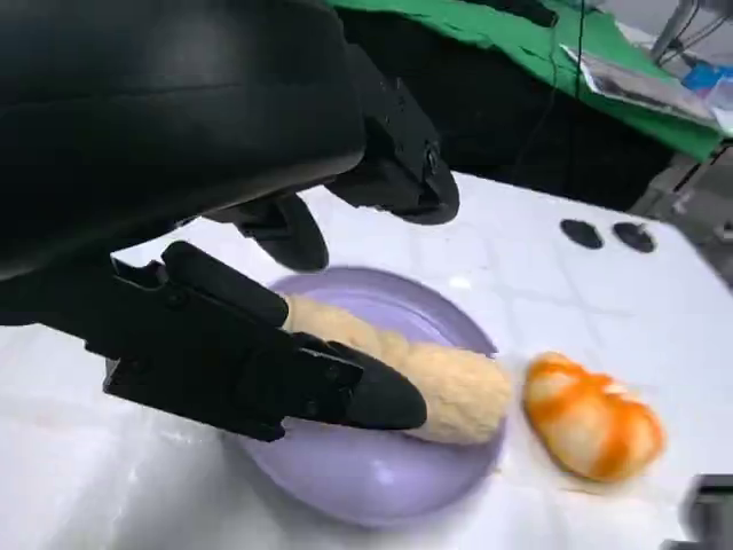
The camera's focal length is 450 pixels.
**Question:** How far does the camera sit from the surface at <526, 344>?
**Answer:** 39.3 cm.

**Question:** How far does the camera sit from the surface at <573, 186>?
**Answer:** 88.6 cm.

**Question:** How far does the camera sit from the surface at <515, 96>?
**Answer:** 78.1 cm.

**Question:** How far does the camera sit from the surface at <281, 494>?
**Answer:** 25.1 cm.

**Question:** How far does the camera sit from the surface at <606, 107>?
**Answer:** 77.2 cm.

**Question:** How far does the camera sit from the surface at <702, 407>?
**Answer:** 39.3 cm.

